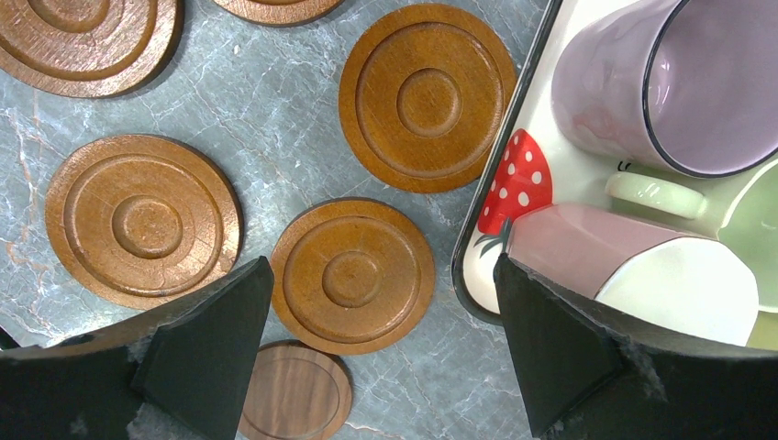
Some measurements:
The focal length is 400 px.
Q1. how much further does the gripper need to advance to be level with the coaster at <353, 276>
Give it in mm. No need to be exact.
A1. 57 millimetres

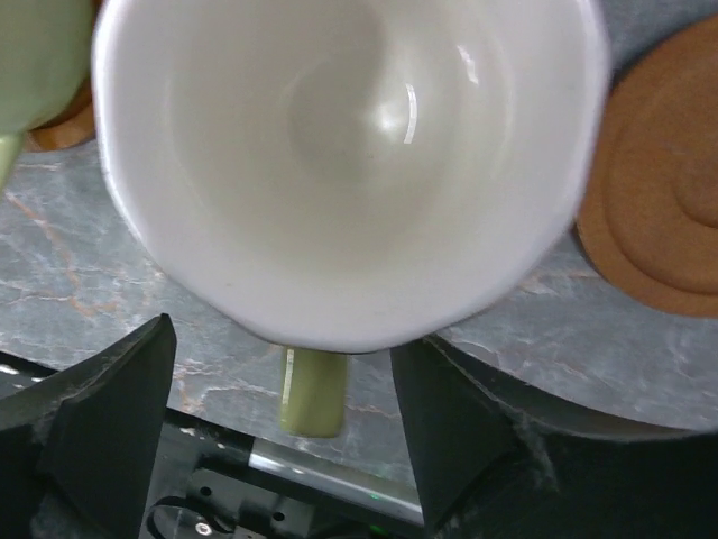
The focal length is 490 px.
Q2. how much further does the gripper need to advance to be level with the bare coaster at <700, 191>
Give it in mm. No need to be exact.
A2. 51 millimetres

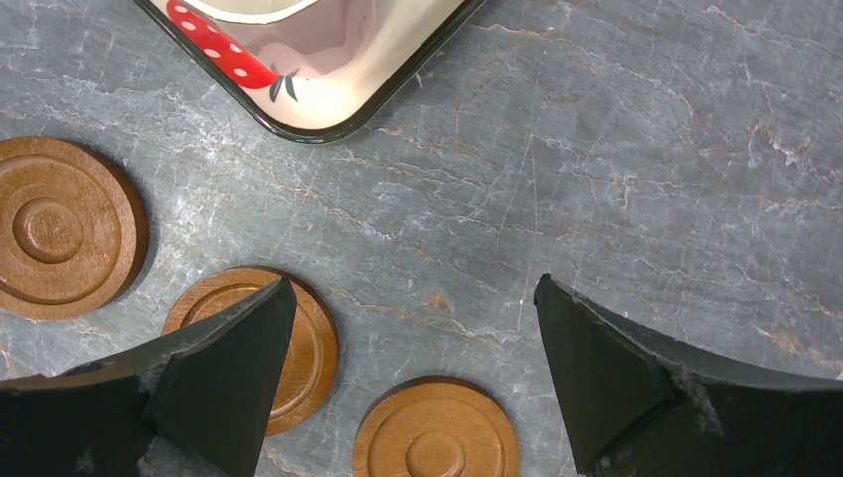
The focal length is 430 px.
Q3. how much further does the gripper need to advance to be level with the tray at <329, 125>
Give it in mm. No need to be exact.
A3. 132 millimetres

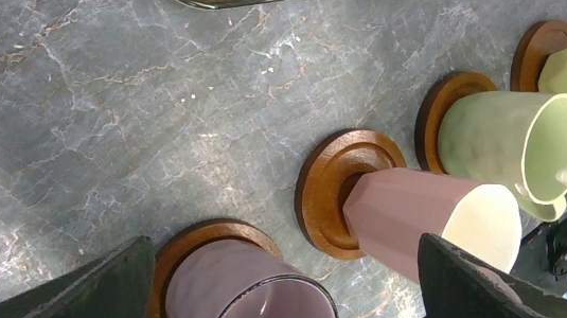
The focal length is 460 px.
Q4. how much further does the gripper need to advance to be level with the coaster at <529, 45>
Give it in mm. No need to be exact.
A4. 313 millimetres

